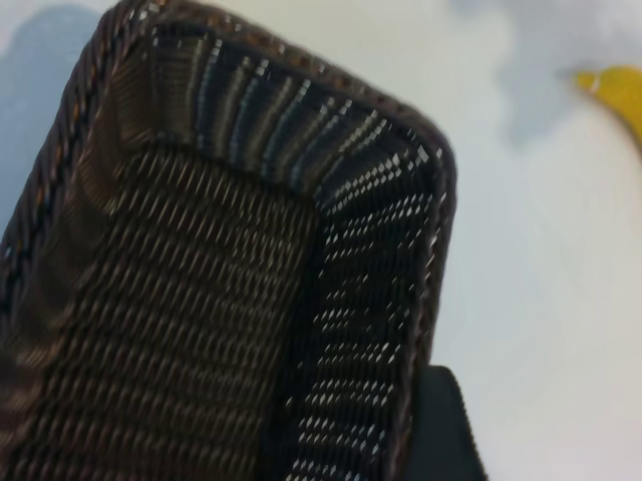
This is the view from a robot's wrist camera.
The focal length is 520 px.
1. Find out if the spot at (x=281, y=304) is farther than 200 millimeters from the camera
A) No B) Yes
B
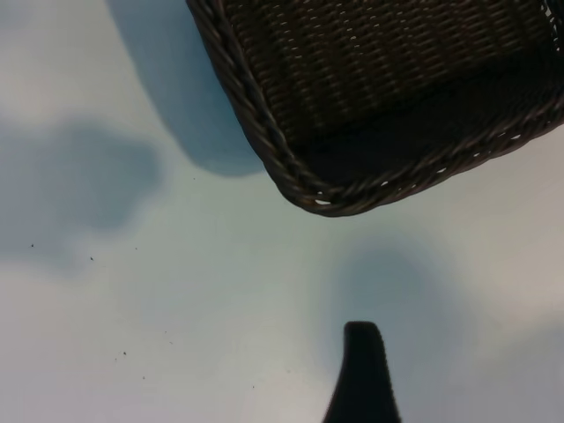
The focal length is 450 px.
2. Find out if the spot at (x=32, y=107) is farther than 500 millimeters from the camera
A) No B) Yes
A
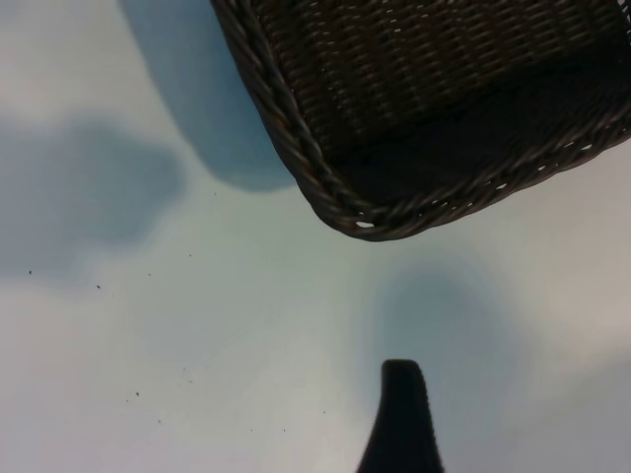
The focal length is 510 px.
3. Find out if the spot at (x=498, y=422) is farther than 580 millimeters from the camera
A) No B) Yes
A
